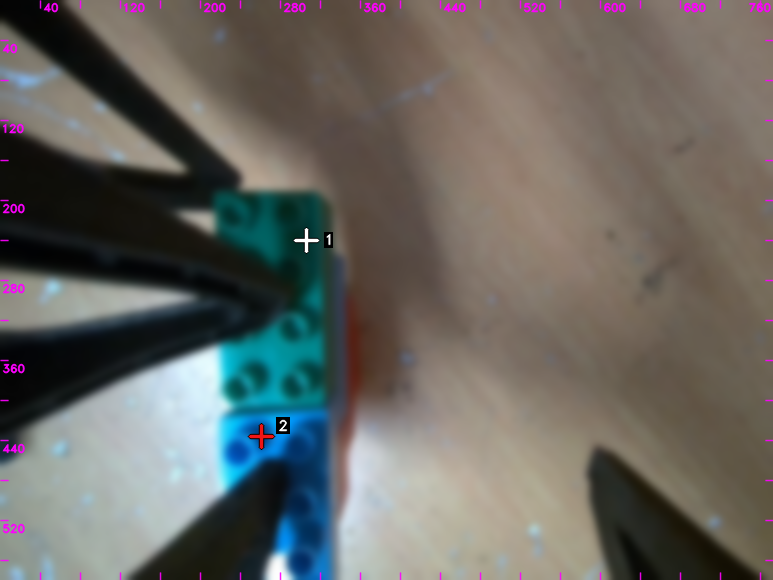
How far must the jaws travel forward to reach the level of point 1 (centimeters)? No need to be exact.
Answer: 3 centimeters
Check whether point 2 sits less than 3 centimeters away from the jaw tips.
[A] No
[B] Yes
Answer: A
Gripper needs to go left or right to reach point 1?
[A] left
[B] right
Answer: A
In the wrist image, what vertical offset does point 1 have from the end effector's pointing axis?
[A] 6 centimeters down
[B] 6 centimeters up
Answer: B
